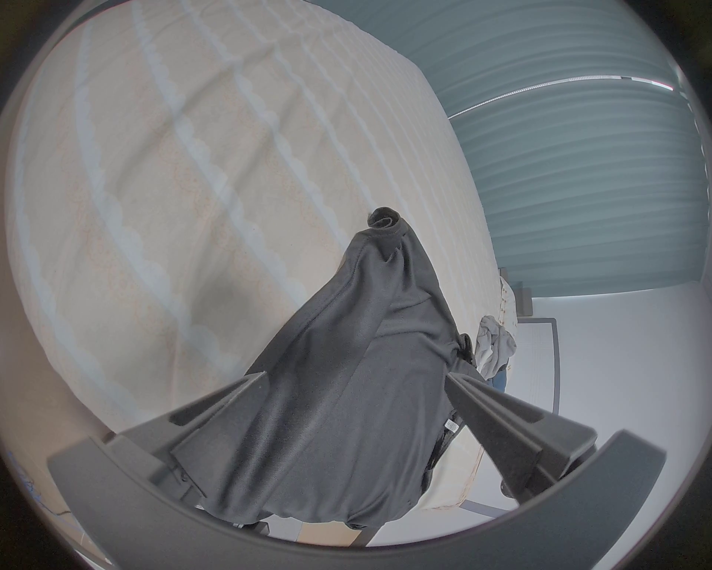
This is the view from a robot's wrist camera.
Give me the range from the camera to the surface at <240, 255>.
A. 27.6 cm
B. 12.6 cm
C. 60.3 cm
B.
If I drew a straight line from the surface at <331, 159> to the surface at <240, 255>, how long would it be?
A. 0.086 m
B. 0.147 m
B.
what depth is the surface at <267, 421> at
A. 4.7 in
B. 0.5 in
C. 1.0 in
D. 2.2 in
A.
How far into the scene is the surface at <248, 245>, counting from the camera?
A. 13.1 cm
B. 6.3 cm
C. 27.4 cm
A.
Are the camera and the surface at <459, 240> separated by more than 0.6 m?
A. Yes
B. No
B.
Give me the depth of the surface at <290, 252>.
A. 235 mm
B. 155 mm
B.
